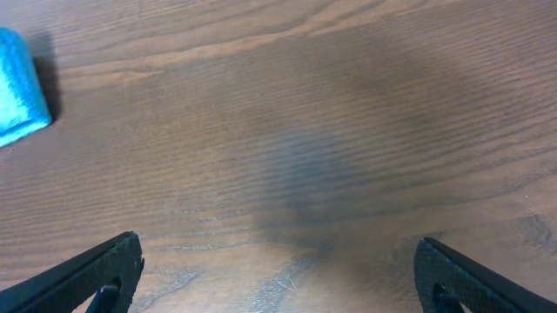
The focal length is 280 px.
The side-to-side move that centers the gripper on the blue fabric at pixel (23, 111) is 22.2cm to the left.
The gripper-frame vertical offset from the gripper line to the blue fabric at pixel (23, 111) comes out to 0.4cm up.
The approach depth from the fingertips to the blue fabric at pixel (23, 111) is about 16.5cm.
